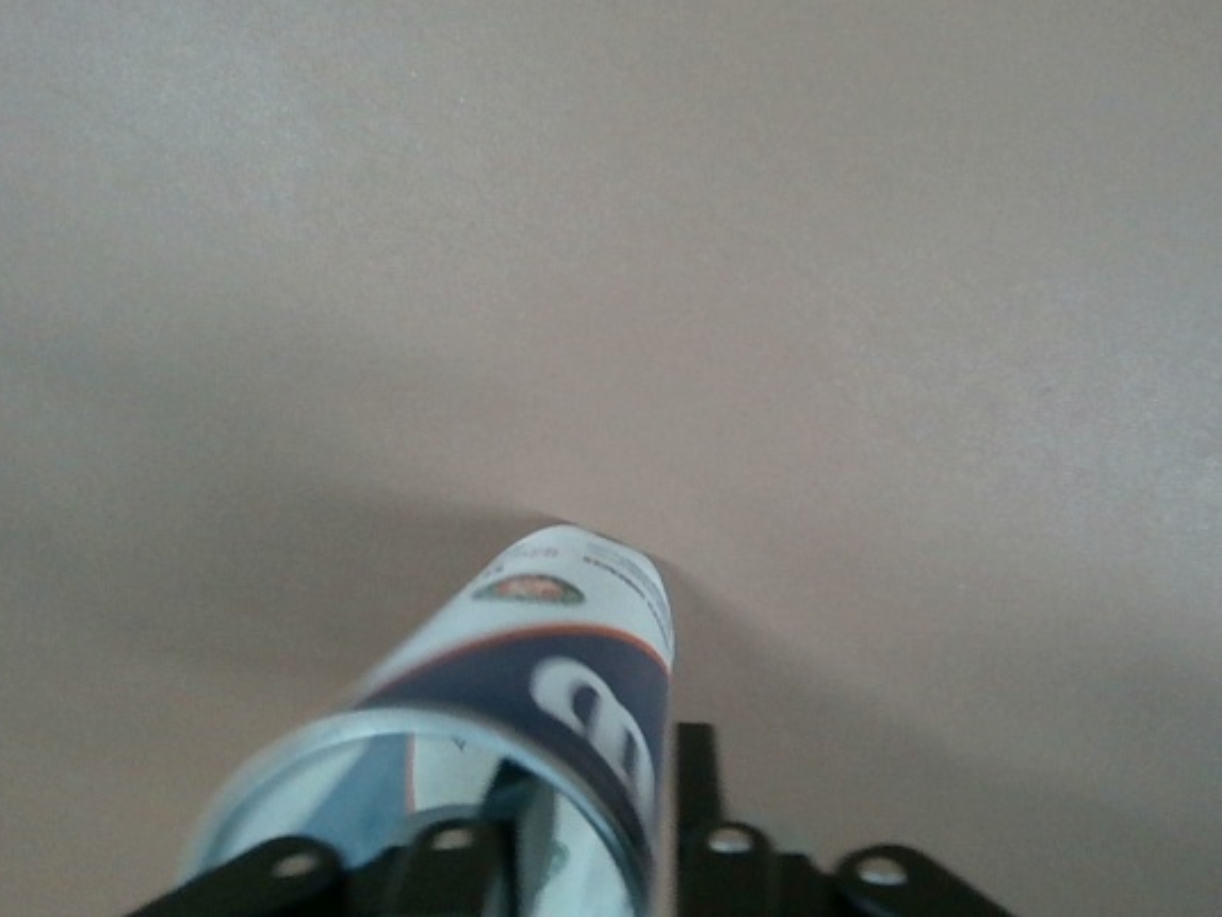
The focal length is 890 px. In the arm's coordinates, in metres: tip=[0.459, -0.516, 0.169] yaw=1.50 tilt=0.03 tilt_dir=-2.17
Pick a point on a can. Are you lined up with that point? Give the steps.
Can: pixel (550, 653)
Where the gripper would land: (612, 809)
Offset right in the picture ~ -0.014 m
Offset up in the picture ~ 0.025 m
Picture right, in the arm's axes = (cos(yaw), sin(yaw)) = (cos(1.50), sin(1.50)) = (0.071, 0.997)
Picture up, in the arm's axes = (-sin(yaw), cos(yaw)) = (-0.997, 0.071)
Move = offset right * picture right + offset up * picture up = -0.014 * (0.071, 0.997) + 0.025 * (-0.997, 0.071) = (-0.026, -0.012) m
Target = tip + move = (0.459, -0.516) + (-0.026, -0.012) = (0.433, -0.528) m
Length of the move = sqrt((-0.026)**2 + (-0.012)**2) = 0.029 m
Lined up (within 0.02 m)? 0.029 >= 0.02, so no
